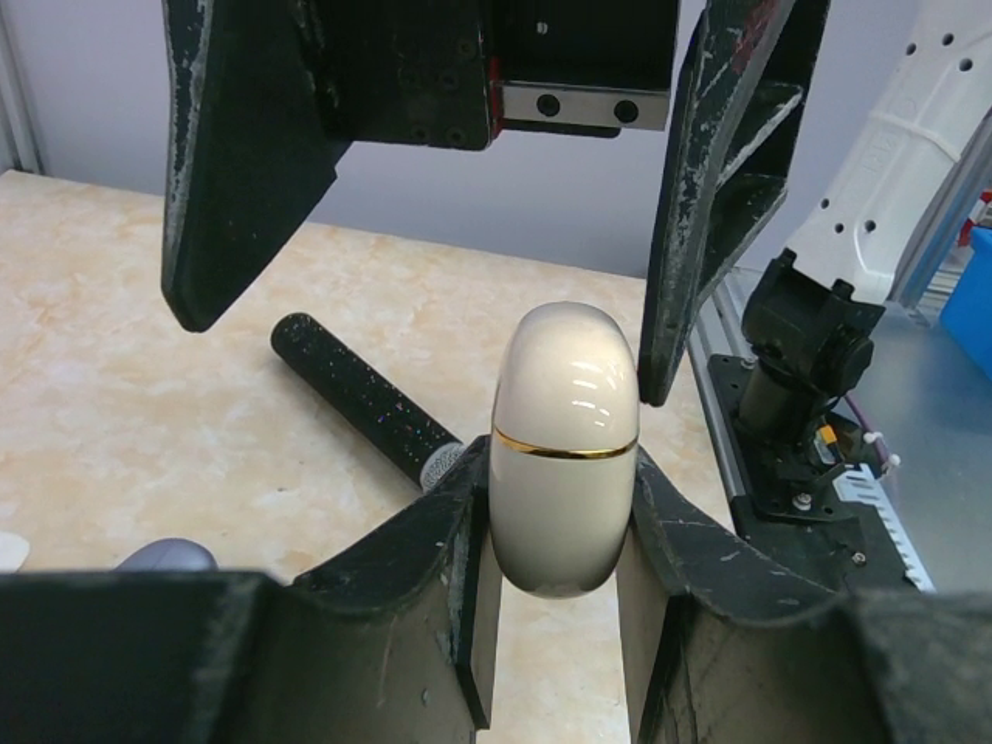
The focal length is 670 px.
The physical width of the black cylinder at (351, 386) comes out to 3.7 centimeters.
